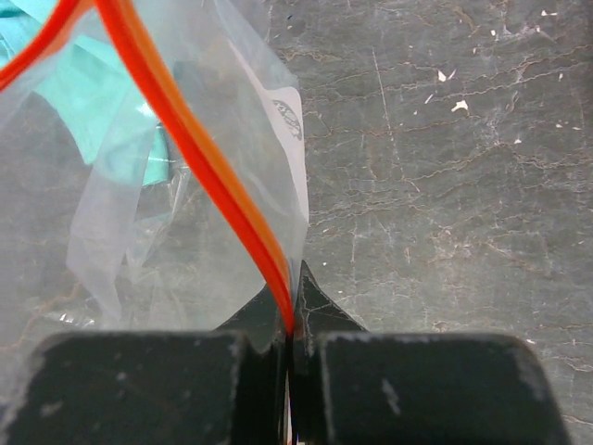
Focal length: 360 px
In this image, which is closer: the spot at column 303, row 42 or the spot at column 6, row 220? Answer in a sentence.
In this photo, of the spot at column 303, row 42 and the spot at column 6, row 220, the one closer to the camera is the spot at column 303, row 42.
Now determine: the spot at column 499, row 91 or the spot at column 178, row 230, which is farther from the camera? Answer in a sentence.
Between the spot at column 499, row 91 and the spot at column 178, row 230, the object deeper in the scene is the spot at column 178, row 230.
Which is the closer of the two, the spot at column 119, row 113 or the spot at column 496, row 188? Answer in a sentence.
The spot at column 119, row 113 and the spot at column 496, row 188 differ in depth, and the closer of them is the spot at column 496, row 188.
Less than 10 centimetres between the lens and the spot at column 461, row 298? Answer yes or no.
no
